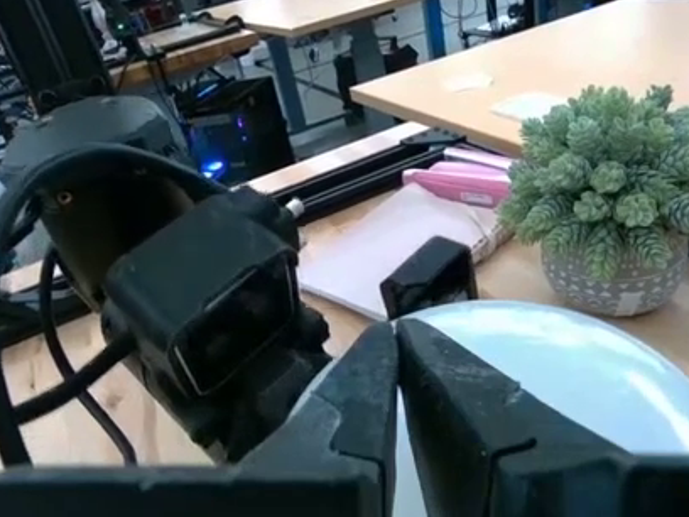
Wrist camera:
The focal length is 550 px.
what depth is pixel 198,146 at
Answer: 2.51 m.
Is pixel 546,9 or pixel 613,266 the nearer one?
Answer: Pixel 613,266.
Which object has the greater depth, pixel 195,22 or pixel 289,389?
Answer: Pixel 195,22.
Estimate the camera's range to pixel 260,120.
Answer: 2.54 m.
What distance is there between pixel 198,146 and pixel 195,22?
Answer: 0.52 m.
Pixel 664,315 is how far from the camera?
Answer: 0.37 m.
